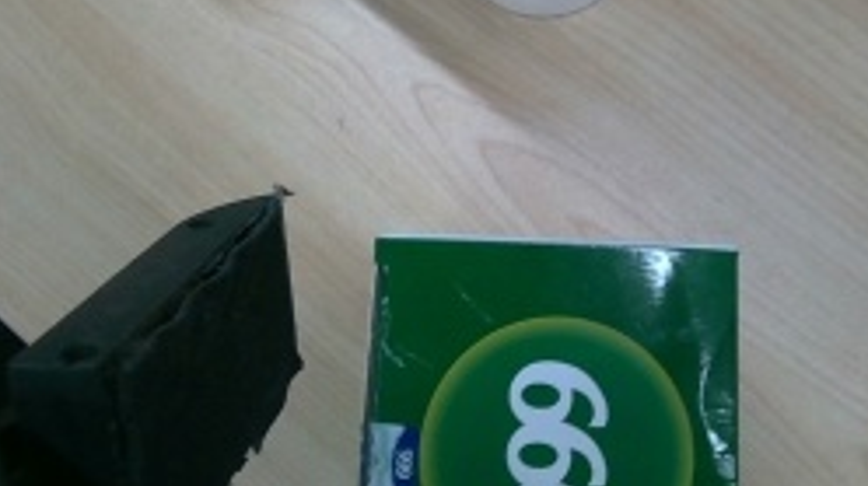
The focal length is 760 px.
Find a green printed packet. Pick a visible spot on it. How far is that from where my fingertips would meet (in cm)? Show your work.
Where the fingertips would meet: pixel (605, 225), depth ≈ 11.2 cm
Green printed packet: pixel (547, 477), depth ≈ 14.7 cm
Ahead = object depth - fingertip depth = 14.7 - 11.2 = 3.5 cm
Right of the fingertips ≈ -0.8 cm
Down from the fingertips ≈ 5.1 cm
Straight-line distance = √(ahead² + right² + down²) = √(3.5² + (-0.8)² + 5.1²) = 6.2 cm
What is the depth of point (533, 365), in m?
0.151
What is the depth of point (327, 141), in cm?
23.7
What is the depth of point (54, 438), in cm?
6.0
